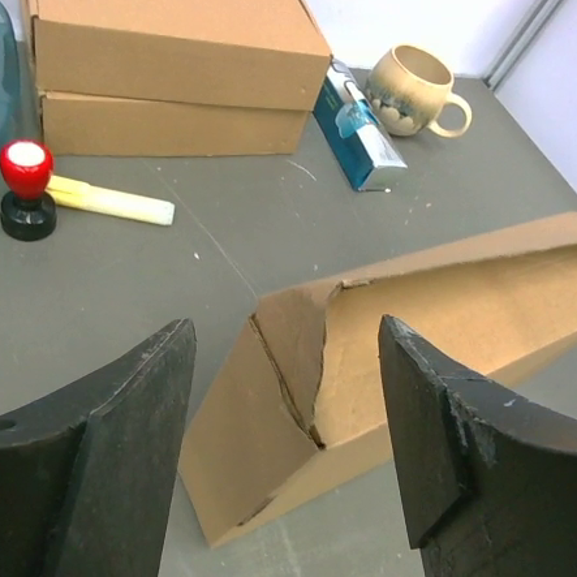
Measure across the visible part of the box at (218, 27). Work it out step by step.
Actual span ≈ 25.8 cm
Endpoints: (30, 15), (321, 35)
Apparent span = √((321 − 30)² + (35 − 15)²) = 292 px
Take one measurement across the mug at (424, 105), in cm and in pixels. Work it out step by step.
Actual span ≈ 13.6 cm
Endpoints: (379, 60), (455, 137)
Apparent span = √((455 − 379)² + (137 − 60)²) = 108 px
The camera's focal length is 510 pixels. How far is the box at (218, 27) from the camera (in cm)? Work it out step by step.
Distance from the camera = focal length × actual span / apparent span = 510 × 25.8 / 292 = 45.1 cm
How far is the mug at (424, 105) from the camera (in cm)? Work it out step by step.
Distance from the camera = focal length × actual span / apparent span = 510 × 13.6 / 108 = 64.2 cm
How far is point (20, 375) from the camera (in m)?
0.339
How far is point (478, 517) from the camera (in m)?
0.071
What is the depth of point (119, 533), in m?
0.085
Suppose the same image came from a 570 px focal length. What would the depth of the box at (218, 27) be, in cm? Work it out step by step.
Distance from the camera = focal length × actual span / apparent span = 570 × 25.8 / 292 = 50.4 cm
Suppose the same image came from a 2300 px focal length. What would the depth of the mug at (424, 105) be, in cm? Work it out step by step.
Distance from the camera = focal length × actual span / apparent span = 2300 × 13.6 / 108 = 289.6 cm
